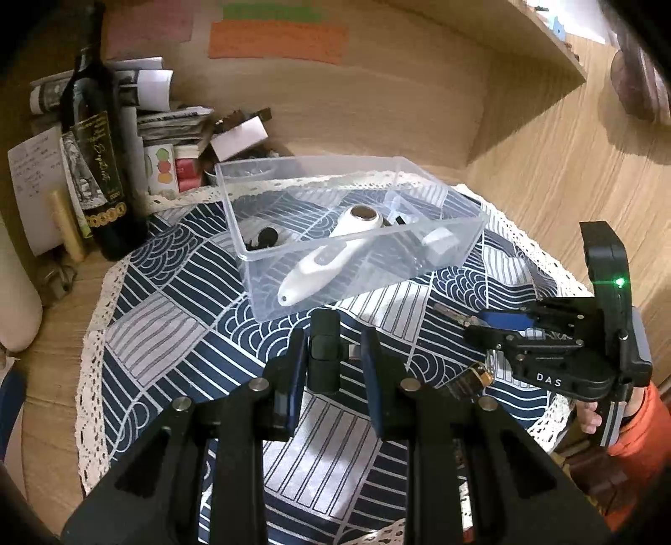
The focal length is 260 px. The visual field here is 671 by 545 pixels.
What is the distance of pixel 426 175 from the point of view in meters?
0.304

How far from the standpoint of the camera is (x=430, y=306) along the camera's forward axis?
234mm

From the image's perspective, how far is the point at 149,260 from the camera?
212 mm

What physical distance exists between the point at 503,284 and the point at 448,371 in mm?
168

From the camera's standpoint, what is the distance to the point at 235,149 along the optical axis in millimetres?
288

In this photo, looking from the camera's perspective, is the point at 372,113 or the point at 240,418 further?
the point at 372,113

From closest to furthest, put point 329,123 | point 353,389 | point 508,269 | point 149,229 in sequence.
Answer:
point 353,389
point 149,229
point 508,269
point 329,123

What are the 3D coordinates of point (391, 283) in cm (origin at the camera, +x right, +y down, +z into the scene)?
(5.4, 1.1, 24.3)

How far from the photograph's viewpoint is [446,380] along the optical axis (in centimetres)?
17.6

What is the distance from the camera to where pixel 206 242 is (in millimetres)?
240

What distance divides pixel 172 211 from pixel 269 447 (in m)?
0.273

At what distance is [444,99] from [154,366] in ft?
1.851

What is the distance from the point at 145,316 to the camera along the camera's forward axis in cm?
16.9

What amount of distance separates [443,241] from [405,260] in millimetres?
48

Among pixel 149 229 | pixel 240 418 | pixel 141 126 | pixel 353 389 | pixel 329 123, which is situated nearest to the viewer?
pixel 240 418

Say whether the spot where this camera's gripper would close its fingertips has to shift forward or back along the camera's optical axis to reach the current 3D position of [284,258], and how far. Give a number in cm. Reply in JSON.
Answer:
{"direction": "forward", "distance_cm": 2.4}

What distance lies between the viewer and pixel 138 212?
0.754 ft

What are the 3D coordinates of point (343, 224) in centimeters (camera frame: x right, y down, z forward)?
(0.8, -4.6, 25.4)

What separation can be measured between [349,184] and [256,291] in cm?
24.4

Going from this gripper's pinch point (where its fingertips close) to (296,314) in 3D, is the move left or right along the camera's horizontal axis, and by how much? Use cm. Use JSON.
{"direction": "left", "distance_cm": 3.0}

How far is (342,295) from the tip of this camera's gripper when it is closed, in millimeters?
89

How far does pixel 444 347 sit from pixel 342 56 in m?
0.412

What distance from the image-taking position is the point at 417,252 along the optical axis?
0.738 feet

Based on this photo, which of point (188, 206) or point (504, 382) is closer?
point (504, 382)

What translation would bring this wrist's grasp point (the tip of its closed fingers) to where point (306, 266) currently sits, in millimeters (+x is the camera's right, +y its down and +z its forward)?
(-19, -38, 39)

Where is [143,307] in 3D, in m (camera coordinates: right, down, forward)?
(-0.164, 0.031, 0.175)

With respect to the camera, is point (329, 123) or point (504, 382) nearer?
point (504, 382)
